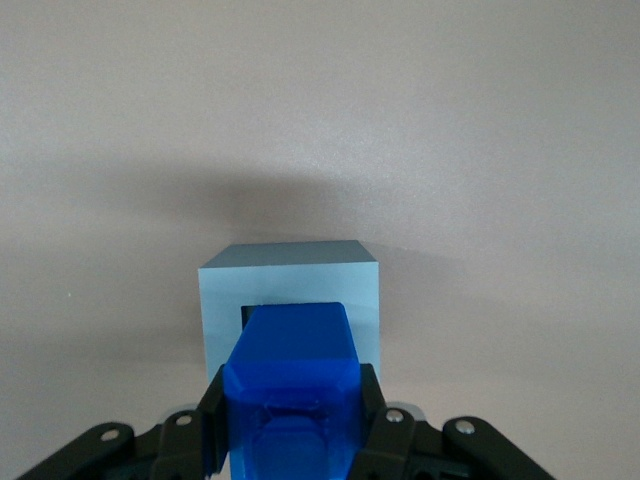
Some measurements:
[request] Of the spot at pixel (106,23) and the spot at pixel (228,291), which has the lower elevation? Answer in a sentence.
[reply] The spot at pixel (106,23) is lower.
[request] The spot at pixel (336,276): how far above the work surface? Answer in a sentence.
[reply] It's 78 mm up.
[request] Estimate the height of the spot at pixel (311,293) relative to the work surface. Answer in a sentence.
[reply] Its height is 78 mm.
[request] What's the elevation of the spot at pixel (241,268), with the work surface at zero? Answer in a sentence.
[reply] Its height is 78 mm.
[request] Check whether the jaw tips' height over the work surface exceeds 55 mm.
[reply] Yes
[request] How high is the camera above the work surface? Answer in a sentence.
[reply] The camera is at 269 mm.
